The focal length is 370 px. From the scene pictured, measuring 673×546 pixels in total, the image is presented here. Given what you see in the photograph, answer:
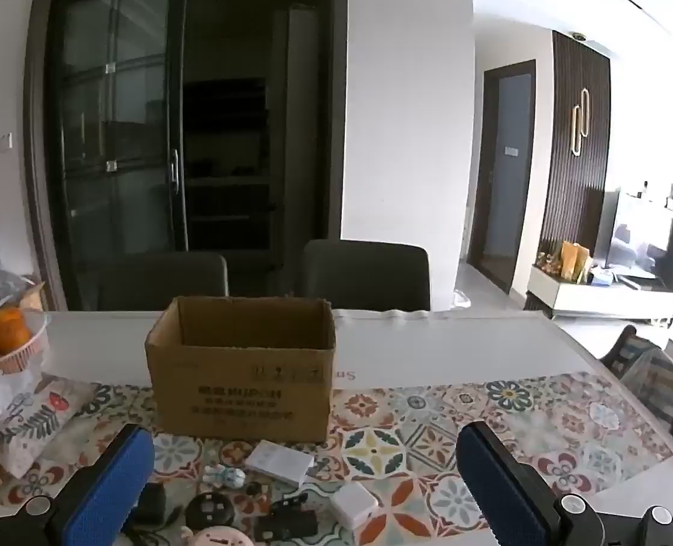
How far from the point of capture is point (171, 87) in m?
1.43

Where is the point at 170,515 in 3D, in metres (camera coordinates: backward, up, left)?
(-0.321, -0.272, 0.186)

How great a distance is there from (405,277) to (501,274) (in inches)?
109.54

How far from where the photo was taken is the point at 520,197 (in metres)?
3.11

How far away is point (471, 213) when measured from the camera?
3.78 meters

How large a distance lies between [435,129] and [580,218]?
191.4 cm

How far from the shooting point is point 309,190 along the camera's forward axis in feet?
5.91

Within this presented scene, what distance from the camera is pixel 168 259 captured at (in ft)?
2.84

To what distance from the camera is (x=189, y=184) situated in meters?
1.80

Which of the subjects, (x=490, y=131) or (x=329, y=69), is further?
(x=490, y=131)

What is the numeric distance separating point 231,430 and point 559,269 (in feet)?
9.07

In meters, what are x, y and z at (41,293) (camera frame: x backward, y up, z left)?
(-1.523, -0.055, 1.573)

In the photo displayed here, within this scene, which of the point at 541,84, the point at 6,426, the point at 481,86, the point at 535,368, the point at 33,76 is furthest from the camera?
the point at 481,86

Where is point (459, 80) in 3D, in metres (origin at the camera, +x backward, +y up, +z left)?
(-1.490, 0.906, -0.582)

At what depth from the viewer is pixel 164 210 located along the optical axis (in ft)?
5.34

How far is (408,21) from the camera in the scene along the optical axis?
1.37 m

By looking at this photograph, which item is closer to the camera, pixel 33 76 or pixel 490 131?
pixel 33 76

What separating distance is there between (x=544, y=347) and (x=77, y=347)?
1040 mm

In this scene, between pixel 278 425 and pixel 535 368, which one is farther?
pixel 535 368

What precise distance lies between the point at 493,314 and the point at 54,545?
977 millimetres

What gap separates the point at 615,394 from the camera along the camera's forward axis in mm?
574

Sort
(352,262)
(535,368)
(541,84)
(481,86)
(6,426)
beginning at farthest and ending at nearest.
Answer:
(481,86)
(541,84)
(352,262)
(535,368)
(6,426)

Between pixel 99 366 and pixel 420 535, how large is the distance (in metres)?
0.61
